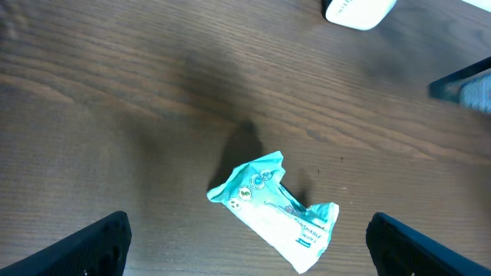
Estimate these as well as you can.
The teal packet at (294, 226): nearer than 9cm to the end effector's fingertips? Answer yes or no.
No.
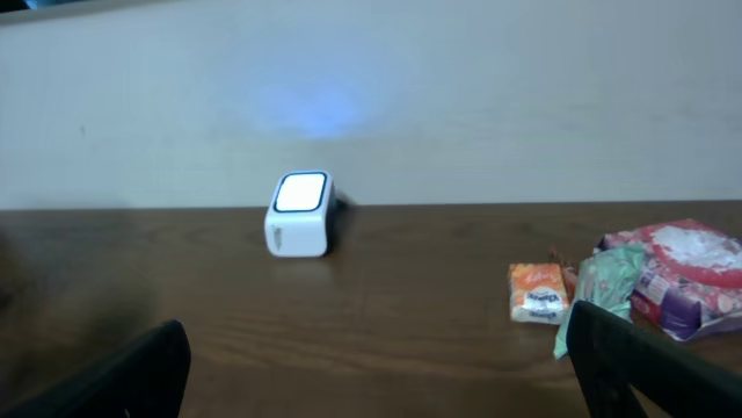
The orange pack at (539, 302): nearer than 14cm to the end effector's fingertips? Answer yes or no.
No.
